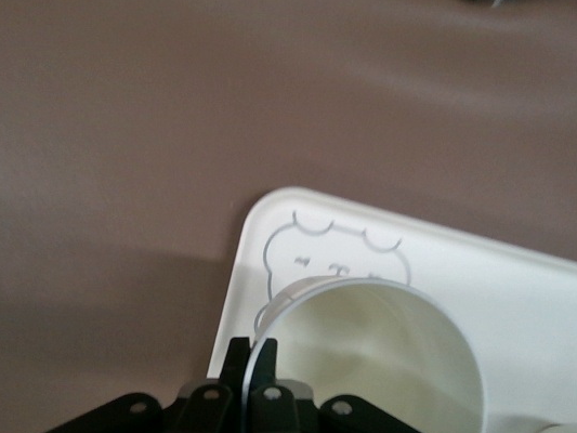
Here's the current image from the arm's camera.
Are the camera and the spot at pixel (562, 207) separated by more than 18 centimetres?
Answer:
yep
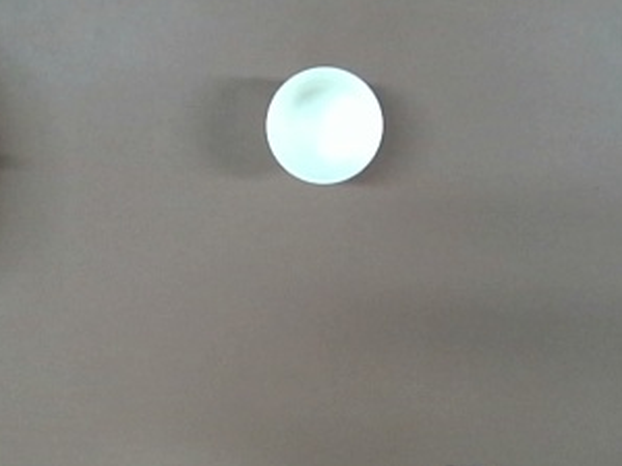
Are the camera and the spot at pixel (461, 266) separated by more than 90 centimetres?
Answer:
nope
